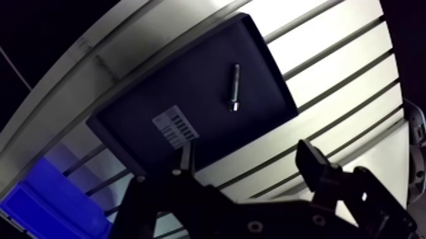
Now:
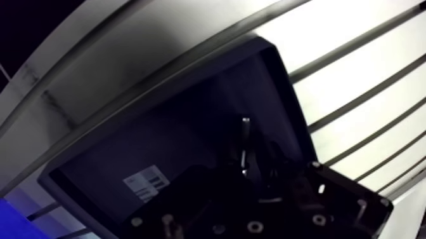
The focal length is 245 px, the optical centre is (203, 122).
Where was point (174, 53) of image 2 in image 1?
[188, 25]
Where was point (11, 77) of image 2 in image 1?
[68, 47]
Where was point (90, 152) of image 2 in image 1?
[129, 99]
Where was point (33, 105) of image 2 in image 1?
[85, 67]
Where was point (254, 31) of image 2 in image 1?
[239, 9]
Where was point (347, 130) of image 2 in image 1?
[316, 78]
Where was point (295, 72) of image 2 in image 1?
[269, 35]
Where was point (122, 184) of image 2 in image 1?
[150, 124]
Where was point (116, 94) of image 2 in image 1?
[150, 54]
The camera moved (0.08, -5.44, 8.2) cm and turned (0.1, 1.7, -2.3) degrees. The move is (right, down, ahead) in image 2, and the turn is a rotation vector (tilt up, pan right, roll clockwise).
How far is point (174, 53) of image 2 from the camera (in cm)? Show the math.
In image 1: (188, 25)
Lens distortion: too large to triangulate
Depth ≈ 15.5 cm
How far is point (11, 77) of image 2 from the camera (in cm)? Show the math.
In image 1: (68, 47)
Lens distortion: too large to triangulate
Depth ≈ 15.4 cm
